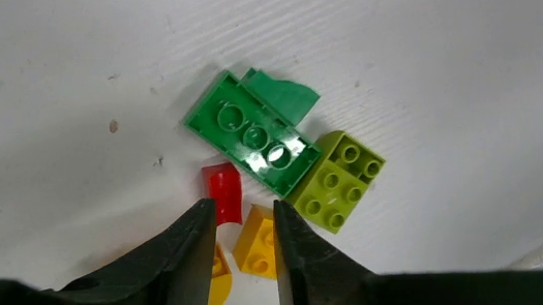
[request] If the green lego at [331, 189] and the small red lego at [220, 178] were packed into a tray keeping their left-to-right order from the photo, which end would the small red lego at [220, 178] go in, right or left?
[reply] left
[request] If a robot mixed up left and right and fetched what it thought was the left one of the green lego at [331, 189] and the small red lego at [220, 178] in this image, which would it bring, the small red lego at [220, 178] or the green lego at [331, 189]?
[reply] the green lego
